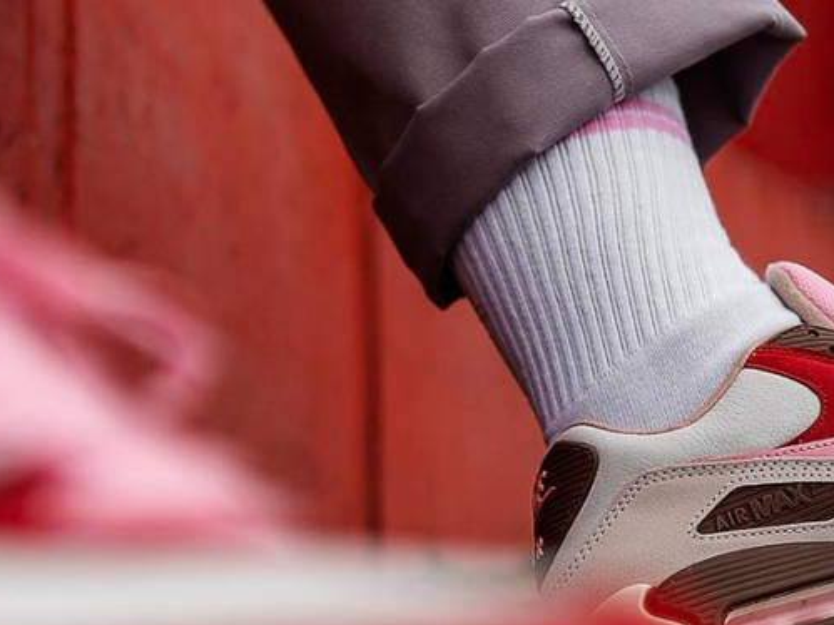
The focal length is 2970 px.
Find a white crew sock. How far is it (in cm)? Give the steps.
Pixel: (615, 274)
Edges: (592, 122), (642, 428)
Apparent span = √((642 − 592)² + (428 − 122)²) = 310 px
True span ≈ 11.3 cm
Distance from the camera = focal length × true span / apparent span = 2970 × 11.3 / 310 = 108.3 cm
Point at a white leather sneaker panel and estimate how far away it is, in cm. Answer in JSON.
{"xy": [99, 602], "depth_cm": 67.9}
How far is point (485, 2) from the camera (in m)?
1.045
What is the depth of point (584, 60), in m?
1.046
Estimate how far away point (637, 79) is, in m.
1.061
